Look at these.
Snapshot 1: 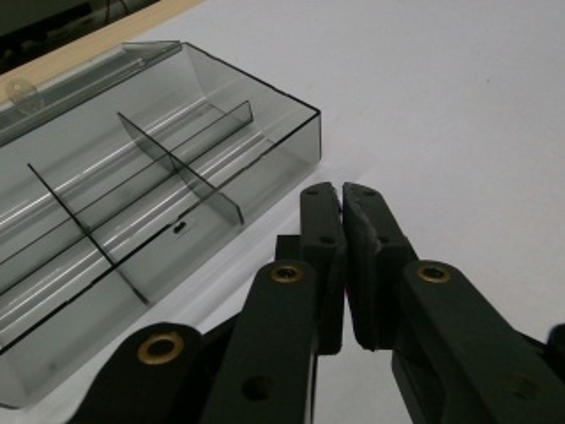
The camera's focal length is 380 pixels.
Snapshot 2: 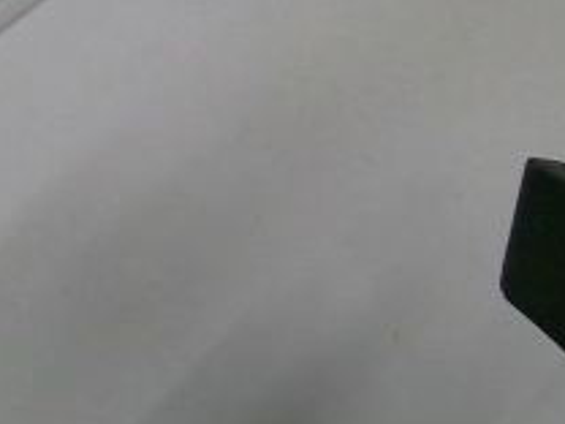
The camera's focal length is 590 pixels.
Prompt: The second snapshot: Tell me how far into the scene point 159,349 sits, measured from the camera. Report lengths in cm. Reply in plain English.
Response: From the look of it, point 159,349 is 14.9 cm from the camera.

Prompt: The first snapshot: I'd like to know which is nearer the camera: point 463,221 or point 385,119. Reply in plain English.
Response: In the depth comparison of point 463,221 and point 385,119, the closer one is point 463,221.

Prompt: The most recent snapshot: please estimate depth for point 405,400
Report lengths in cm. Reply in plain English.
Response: The depth of point 405,400 is 14.9 cm.

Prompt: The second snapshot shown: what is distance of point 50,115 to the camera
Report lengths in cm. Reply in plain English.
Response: From where the picture was taken, point 50,115 is about 17.5 cm away.

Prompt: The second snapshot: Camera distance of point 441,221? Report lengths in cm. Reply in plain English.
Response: The estimated depth of point 441,221 from the camera is 16.7 cm.

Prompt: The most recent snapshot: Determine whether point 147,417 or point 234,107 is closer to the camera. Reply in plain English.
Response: From the camera's viewpoint, the closer of point 147,417 and point 234,107 is point 147,417.

